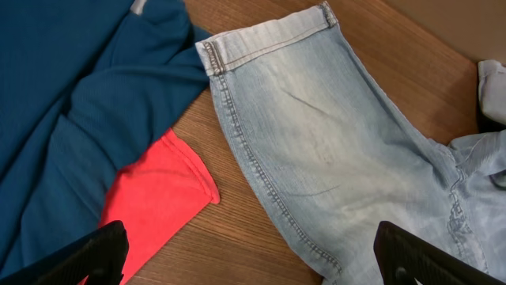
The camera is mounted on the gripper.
(1) The denim at (343, 169) sits on which side of the fingers, left or right? Answer in a sentence.
Solution: To line up with the denim at (343, 169), the gripper must shift right.
